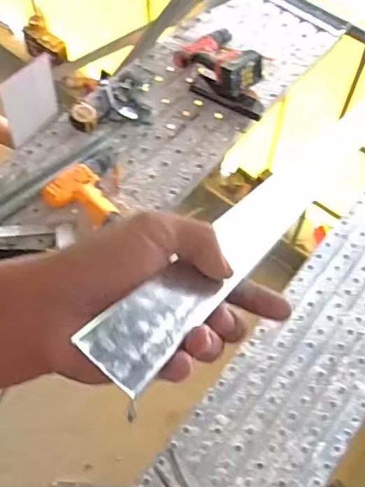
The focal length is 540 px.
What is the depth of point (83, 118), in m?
1.337
